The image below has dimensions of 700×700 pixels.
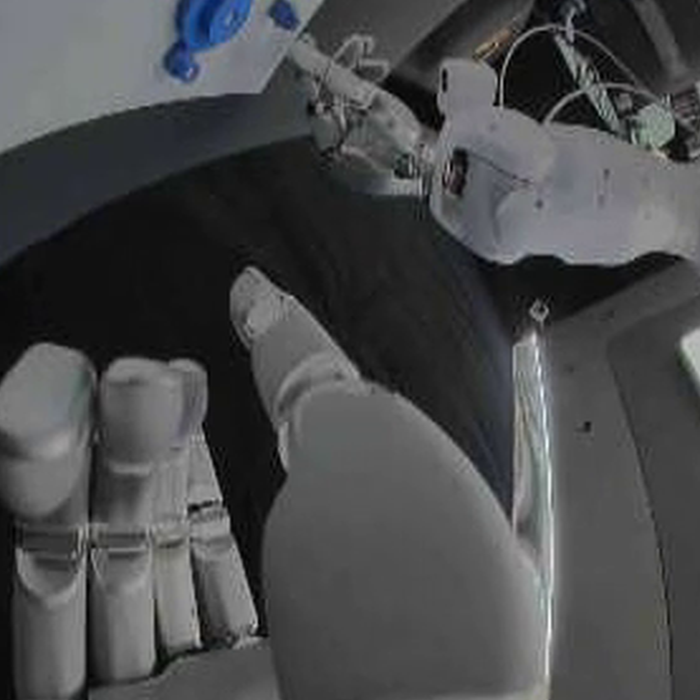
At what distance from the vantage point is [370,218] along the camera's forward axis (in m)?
1.558

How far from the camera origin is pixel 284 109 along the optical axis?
459 mm

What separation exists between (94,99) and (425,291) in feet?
5.667

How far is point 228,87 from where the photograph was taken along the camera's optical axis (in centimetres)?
29.3

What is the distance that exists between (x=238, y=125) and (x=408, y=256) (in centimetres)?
143.7

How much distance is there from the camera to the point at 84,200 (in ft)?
0.754

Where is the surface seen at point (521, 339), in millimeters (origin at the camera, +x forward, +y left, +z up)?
(2973, -1547, 128)

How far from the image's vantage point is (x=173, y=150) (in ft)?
1.002

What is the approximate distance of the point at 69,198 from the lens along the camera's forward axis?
0.209 metres

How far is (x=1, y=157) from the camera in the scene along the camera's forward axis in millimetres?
122

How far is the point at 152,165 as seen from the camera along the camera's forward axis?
293 millimetres

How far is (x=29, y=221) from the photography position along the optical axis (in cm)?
17.7

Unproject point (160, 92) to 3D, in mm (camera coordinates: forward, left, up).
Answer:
(215, 130, 168)

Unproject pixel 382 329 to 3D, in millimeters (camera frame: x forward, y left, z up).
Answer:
(1375, -130, 65)
